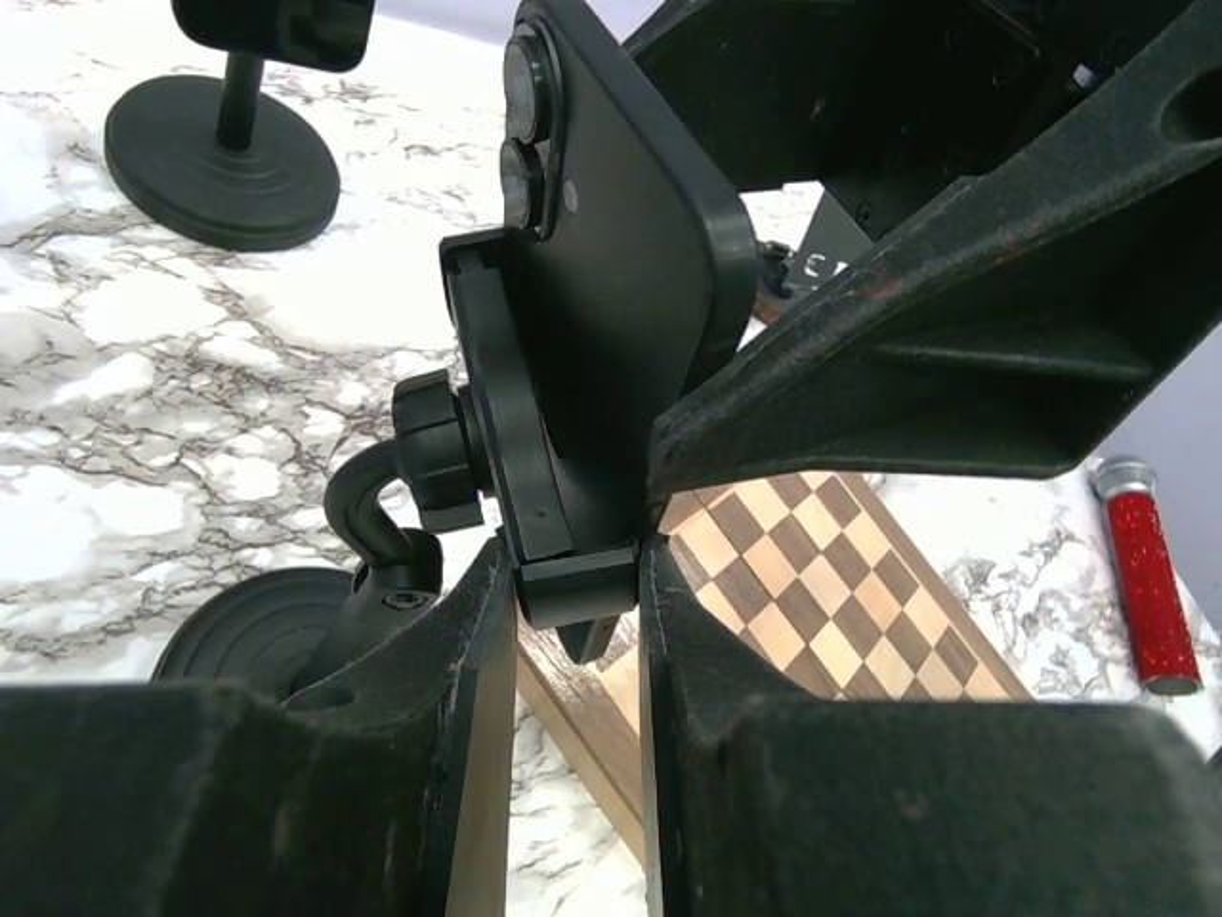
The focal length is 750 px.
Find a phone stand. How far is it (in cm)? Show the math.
Position in the image: (222, 163)
Opposite edges: (157, 79), (285, 248)
Span in the image = sqrt((285 - 157)^2 + (248 - 79)^2) = 212 px
True span ≈ 11.3 cm
Distance = focal length * true span / span in the image = 750 * 11.3 / 212 = 40.0 cm
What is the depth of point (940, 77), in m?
0.142
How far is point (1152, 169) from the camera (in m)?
0.087
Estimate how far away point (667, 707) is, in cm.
7.5
